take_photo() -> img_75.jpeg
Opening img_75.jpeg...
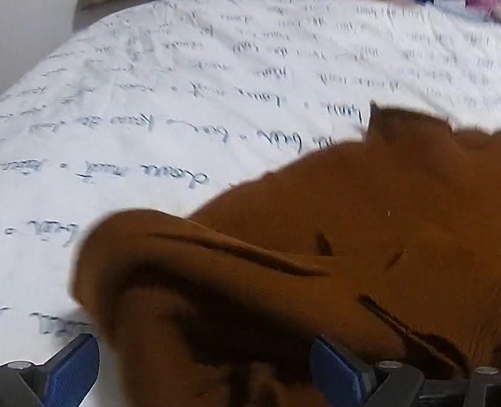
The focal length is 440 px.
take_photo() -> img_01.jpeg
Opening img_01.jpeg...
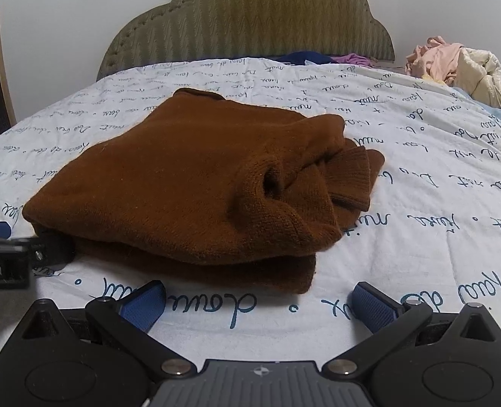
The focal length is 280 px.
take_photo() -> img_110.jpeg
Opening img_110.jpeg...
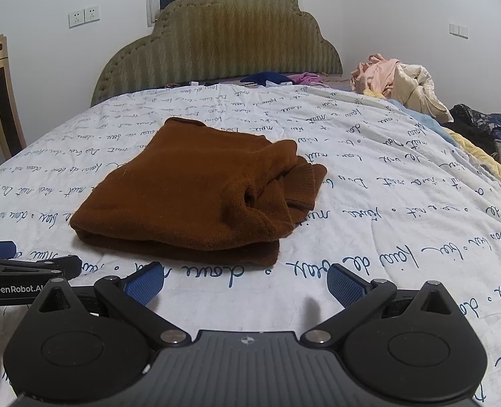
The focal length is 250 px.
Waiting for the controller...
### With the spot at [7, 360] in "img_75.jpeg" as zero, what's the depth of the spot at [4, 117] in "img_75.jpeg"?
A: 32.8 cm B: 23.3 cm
B

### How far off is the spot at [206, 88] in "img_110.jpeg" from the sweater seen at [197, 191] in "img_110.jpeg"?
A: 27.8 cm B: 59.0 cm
B

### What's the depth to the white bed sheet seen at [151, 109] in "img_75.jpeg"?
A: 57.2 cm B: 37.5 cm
B

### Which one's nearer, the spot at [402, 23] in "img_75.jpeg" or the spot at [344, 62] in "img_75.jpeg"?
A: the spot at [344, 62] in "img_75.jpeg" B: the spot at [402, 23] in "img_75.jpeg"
A

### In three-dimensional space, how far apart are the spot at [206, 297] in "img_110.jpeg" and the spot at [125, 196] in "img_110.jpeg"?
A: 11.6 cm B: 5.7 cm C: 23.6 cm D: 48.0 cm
A

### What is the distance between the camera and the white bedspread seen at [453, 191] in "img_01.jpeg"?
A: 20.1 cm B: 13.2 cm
A

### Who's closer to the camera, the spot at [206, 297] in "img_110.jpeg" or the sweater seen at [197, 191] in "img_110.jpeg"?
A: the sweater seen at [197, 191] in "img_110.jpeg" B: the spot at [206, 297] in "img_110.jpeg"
B

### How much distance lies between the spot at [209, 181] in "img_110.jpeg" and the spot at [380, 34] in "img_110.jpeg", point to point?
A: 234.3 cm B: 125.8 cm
A

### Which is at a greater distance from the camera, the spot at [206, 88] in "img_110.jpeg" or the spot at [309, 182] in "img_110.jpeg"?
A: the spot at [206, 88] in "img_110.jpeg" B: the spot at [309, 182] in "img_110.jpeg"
A

